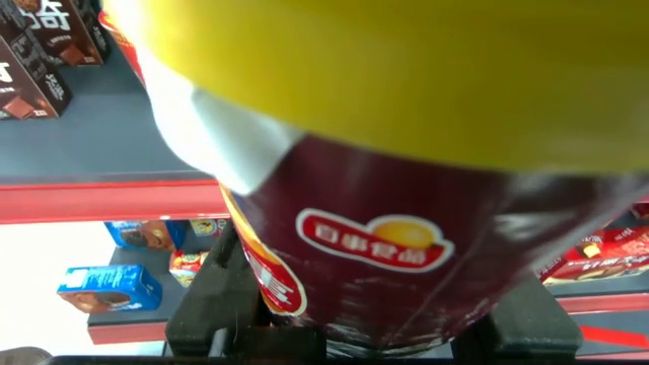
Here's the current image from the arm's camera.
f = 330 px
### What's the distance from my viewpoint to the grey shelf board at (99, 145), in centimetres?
33 cm

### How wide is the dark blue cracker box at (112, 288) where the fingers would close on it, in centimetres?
8 cm

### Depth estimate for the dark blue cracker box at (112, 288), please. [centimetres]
56 cm

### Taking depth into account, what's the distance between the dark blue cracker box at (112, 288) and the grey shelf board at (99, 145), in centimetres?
35 cm

